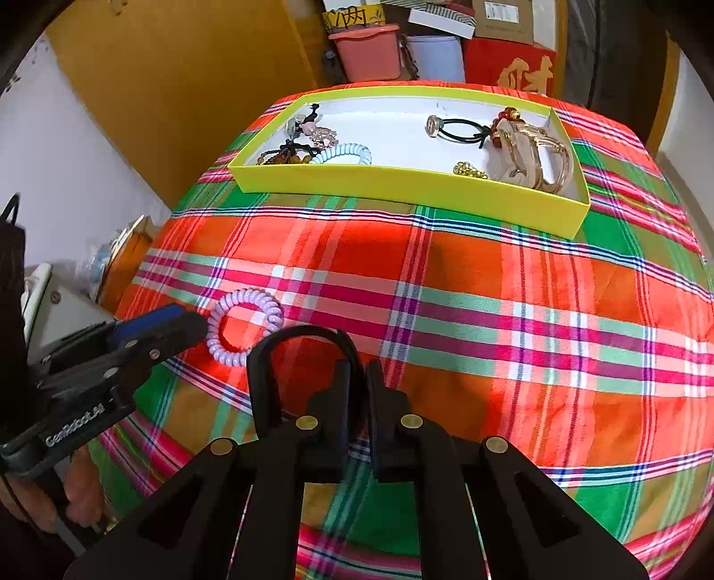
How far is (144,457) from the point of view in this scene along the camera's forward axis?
13.2 centimetres

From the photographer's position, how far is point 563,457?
88mm

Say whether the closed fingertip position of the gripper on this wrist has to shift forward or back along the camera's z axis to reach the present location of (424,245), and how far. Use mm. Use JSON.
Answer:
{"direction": "forward", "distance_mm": 30}

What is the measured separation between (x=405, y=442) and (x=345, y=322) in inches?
3.41

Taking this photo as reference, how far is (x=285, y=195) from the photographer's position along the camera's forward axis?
8.35 inches

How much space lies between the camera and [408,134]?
218mm

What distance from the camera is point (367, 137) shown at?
228 mm

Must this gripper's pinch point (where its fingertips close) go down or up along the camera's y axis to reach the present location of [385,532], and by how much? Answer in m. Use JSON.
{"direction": "down", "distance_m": 0.072}

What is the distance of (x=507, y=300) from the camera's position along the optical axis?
132mm

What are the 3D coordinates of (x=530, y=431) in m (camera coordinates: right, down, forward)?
(0.083, 0.062, 0.100)

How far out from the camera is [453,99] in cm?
20.9

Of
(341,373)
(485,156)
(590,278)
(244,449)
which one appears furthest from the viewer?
(485,156)

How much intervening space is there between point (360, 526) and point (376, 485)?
0.078 feet

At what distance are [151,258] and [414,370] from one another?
27.1 centimetres

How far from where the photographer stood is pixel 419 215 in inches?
6.74

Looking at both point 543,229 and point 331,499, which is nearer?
point 331,499

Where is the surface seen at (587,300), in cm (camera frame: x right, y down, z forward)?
(13.5, 0.0, 11.8)

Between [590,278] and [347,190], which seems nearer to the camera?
[590,278]

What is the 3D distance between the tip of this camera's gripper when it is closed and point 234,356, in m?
0.08

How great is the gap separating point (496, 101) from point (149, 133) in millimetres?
1009

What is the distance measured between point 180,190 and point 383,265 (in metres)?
1.11

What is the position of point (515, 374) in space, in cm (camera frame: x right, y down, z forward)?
(7.8, 3.6, 11.4)

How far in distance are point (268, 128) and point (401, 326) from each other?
9.53 inches

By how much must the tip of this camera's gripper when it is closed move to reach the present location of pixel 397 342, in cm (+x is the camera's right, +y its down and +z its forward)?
(2.0, -1.5, 0.7)

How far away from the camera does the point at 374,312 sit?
14.7 centimetres

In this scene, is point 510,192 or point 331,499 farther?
point 510,192

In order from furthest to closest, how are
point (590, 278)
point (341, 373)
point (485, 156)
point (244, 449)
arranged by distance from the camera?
point (485, 156)
point (590, 278)
point (341, 373)
point (244, 449)
